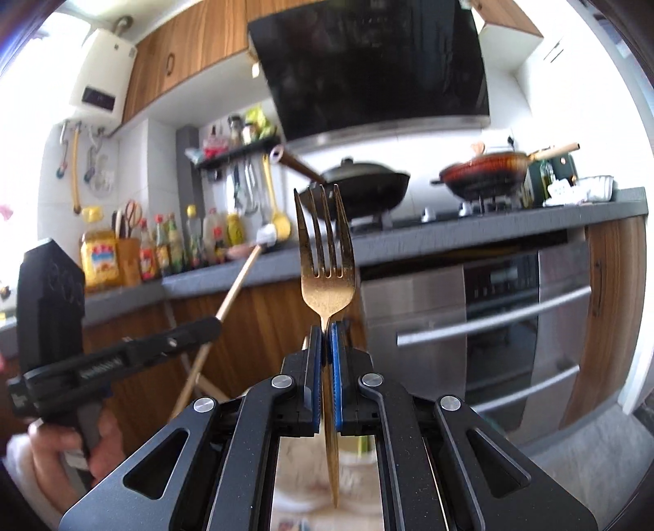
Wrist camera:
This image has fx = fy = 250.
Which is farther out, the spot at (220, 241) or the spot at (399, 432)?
In terms of distance to the camera, between the spot at (220, 241) and the spot at (399, 432) the larger belongs to the spot at (220, 241).

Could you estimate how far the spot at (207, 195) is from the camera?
The spot at (207, 195) has a depth from the camera of 1094 mm.

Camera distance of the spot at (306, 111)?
The camera sees the spot at (306, 111) at a depth of 842 mm.

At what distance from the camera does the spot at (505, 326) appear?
The camera is separated from the spot at (505, 326) by 426 mm.

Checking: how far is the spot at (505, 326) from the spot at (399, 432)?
Between the spot at (505, 326) and the spot at (399, 432), the distance is 521 mm.

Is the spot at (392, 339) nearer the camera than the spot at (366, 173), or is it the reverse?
Of the spot at (392, 339) and the spot at (366, 173), the lower depth value goes to the spot at (392, 339).

